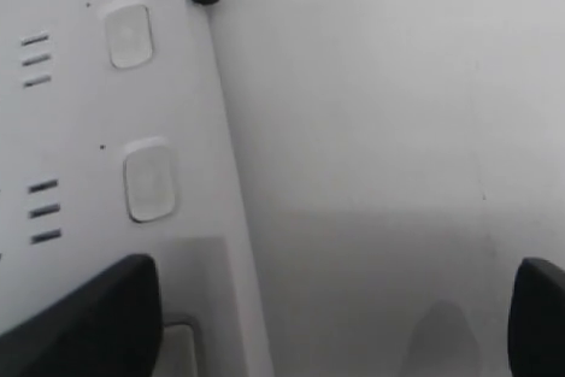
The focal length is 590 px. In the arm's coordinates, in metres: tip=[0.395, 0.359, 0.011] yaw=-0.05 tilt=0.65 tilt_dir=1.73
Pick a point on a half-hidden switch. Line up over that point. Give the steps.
Half-hidden switch: at (181, 369)
Going straight down, the gripper lands at: (348, 330)
Gap right in the image ~ -0.032 m
Gap up in the image ~ -0.009 m
Image right, in the arm's axes = (cos(yaw), sin(yaw)) = (cos(-0.05), sin(-0.05)) = (0.999, -0.050)
Image up, in the arm's axes = (-sin(yaw), cos(yaw)) = (0.050, 0.999)
Move = gap right * image right + gap up * image up = -0.032 * (0.999, -0.050) + (-0.009) * (0.050, 0.999) = (-0.032, -0.007) m
Goal = tip + move = (0.395, 0.359) + (-0.032, -0.007) = (0.363, 0.352) m
Length of the move = sqrt((-0.032)**2 + (-0.007)**2) = 0.033 m
Lined up before moving (within 0.02 m)? 0.033 >= 0.02, so no
